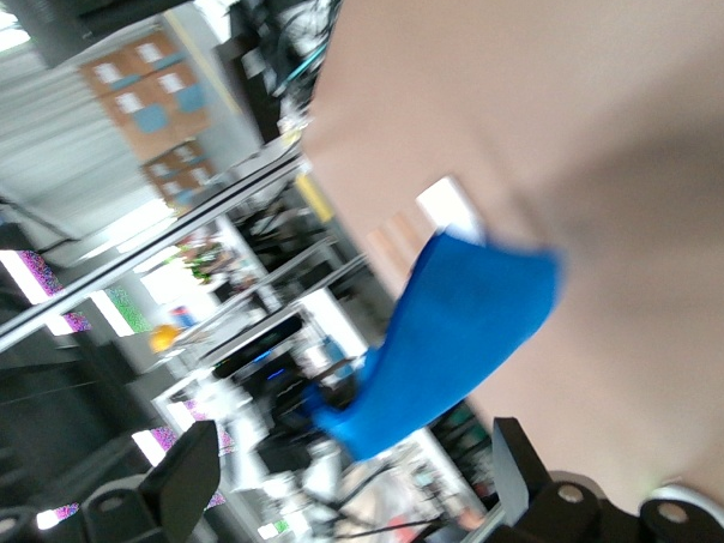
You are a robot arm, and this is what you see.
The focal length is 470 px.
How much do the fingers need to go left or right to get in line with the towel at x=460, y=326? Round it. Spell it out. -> seven centimetres to the right
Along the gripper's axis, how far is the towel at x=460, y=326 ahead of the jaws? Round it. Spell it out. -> nineteen centimetres
